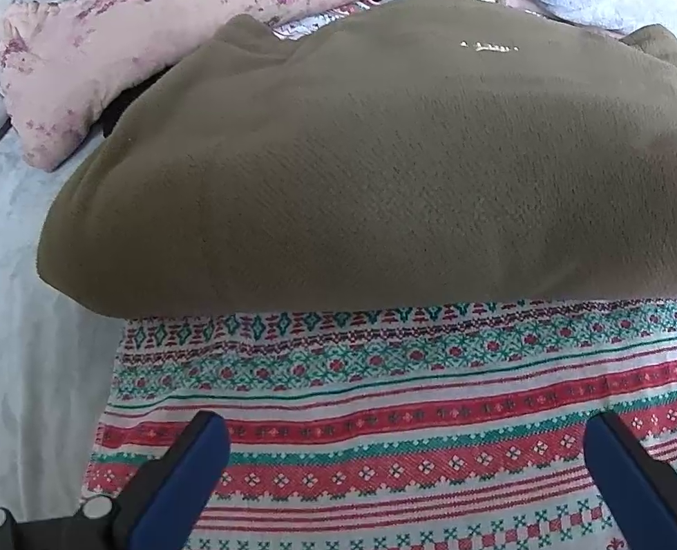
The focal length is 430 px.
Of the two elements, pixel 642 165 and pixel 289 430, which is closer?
pixel 642 165

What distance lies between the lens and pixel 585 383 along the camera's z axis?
0.654 feet

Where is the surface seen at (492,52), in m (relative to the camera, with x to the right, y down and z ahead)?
(0.102, -0.162, 0.261)

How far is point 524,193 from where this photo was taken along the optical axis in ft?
0.555

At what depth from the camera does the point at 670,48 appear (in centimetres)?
28.9

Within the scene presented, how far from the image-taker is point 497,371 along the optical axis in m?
0.213

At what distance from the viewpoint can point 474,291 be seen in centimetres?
19.1

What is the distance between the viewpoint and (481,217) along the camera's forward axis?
0.571 ft

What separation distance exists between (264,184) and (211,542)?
176mm

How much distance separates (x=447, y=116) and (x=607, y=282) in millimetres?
111

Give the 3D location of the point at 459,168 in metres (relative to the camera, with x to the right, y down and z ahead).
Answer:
(0.051, -0.046, 0.175)

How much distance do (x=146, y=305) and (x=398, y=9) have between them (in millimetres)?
316

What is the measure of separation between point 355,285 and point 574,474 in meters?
0.146

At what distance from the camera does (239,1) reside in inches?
15.55

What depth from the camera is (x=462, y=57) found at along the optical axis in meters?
0.254

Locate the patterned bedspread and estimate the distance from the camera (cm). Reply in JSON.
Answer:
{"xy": [422, 484], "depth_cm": 18.4}

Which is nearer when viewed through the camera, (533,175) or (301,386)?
(533,175)
